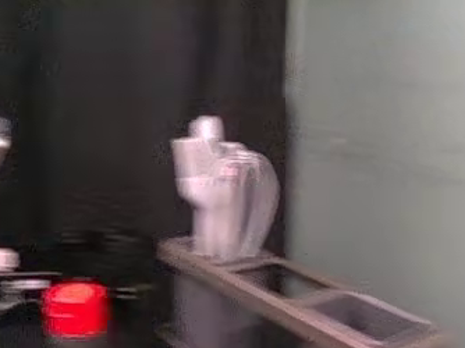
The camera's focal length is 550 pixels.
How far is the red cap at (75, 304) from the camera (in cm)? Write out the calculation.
Actual size: about 3.1 cm
Endpoints: (75, 283), (75, 336)
Apparent size = 336 - 283 = 53 px
Depth = focal length * actual size / apparent size = 550 * 3.1 / 53 = 32.2 cm
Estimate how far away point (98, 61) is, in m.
0.900
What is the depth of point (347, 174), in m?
0.998
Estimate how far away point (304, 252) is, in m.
1.113
